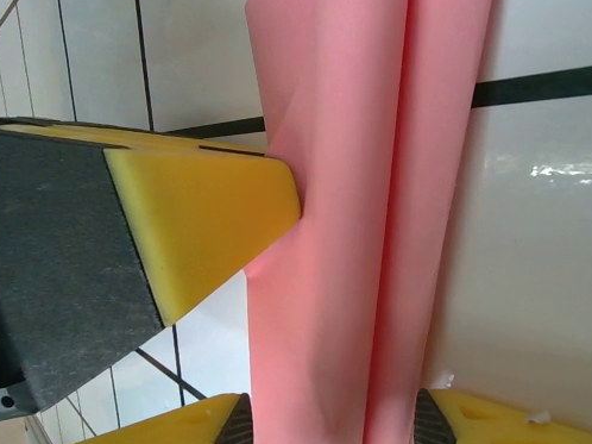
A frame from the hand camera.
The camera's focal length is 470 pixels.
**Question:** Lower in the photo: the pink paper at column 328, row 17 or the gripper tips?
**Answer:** The gripper tips

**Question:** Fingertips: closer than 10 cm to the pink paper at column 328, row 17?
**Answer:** Yes

